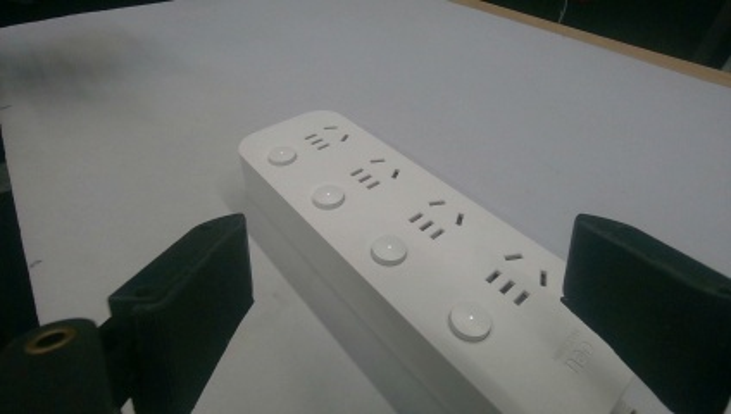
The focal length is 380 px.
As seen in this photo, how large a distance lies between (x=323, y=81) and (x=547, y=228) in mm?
227

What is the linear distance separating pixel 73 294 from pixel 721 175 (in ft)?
1.267

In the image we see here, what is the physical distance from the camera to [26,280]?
0.178 metres

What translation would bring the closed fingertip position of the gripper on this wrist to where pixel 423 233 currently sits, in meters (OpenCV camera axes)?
(0.016, 0.005, 0.050)

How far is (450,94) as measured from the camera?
1.060 ft

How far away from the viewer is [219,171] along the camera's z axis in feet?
0.789

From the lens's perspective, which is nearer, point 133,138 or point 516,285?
point 516,285

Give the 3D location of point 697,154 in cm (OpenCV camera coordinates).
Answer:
(23.8, -3.7, 26.6)

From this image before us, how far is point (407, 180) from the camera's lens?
0.188m

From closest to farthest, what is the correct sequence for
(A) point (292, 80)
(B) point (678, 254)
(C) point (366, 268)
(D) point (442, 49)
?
(B) point (678, 254)
(C) point (366, 268)
(A) point (292, 80)
(D) point (442, 49)

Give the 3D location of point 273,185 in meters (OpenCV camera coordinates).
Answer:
(-0.045, -0.010, 0.185)

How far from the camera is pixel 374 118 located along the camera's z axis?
292mm

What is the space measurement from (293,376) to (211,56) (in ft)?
1.116

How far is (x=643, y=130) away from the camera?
28.7 centimetres

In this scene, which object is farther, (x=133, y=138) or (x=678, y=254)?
(x=133, y=138)

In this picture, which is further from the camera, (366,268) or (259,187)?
(259,187)

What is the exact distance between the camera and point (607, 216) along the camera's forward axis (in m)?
0.217

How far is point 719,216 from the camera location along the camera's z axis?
22.0cm

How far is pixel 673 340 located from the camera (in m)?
0.068

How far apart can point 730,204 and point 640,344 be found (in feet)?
0.747

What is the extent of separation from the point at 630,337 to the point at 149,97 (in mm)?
351

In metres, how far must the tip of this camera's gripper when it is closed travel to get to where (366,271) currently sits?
0.041

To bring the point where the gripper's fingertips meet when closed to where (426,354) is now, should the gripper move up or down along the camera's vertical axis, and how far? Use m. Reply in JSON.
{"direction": "down", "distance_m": 0.046}

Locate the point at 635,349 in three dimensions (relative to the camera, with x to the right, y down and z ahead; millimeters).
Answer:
(56, 29, 76)

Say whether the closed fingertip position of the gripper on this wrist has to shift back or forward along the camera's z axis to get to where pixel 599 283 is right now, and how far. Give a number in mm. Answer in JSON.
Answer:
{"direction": "back", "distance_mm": 28}

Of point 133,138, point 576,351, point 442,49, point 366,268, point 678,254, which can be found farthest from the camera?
point 442,49

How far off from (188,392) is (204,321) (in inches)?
0.47
